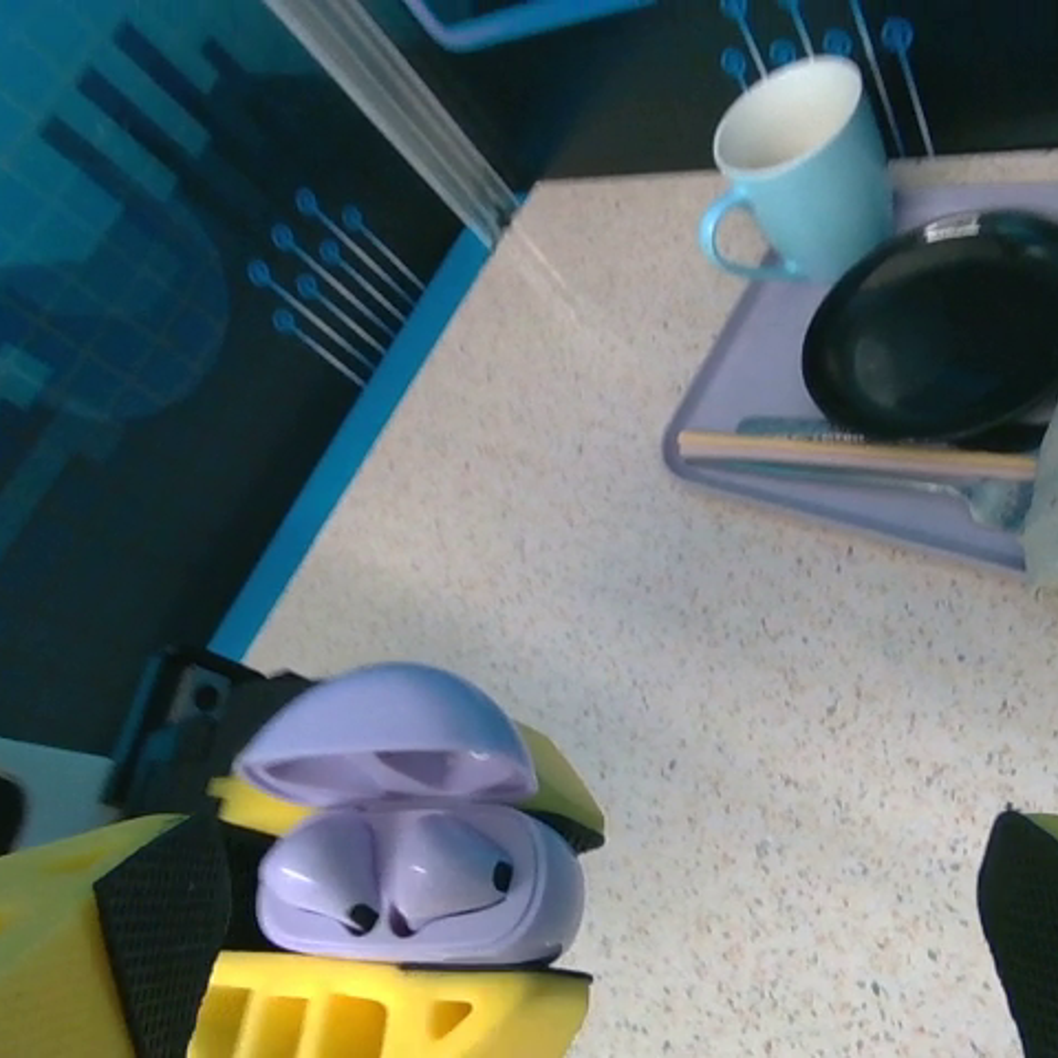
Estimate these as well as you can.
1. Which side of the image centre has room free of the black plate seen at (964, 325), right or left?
left
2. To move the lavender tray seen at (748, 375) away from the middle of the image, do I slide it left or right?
right
